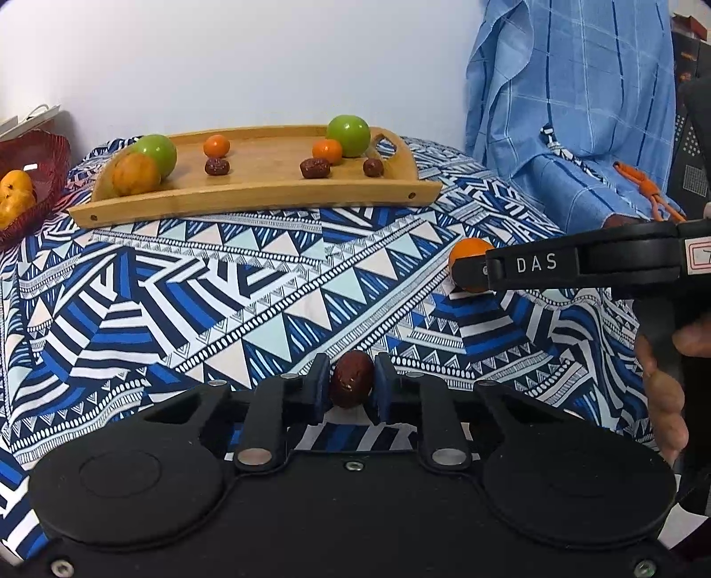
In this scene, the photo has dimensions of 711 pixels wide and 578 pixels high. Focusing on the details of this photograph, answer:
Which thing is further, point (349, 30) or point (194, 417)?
point (349, 30)

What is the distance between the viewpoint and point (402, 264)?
0.823 ft

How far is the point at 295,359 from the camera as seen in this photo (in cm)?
18.2

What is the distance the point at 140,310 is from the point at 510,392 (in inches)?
8.62

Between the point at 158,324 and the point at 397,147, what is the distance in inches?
12.35

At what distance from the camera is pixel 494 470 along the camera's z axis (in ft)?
0.172

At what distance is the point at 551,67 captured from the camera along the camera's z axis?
0.498 metres

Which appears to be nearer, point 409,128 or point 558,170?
point 558,170

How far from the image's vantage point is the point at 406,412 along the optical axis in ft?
0.319

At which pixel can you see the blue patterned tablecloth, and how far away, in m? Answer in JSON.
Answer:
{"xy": [222, 303], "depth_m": 0.204}

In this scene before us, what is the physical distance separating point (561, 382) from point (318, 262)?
0.185 meters

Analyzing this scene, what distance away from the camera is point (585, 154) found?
53.3cm

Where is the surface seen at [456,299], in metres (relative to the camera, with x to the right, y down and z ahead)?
(0.074, 0.013, 0.231)

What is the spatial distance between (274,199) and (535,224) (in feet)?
1.011

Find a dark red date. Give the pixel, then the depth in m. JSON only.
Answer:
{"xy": [351, 378], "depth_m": 0.134}

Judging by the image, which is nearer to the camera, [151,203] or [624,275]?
[624,275]

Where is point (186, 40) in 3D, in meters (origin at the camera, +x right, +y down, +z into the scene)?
(-0.329, -0.474, 0.463)

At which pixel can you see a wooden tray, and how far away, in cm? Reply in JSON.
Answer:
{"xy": [249, 202], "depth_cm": 28.1}

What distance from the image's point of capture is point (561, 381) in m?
0.165

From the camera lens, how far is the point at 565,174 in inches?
17.49
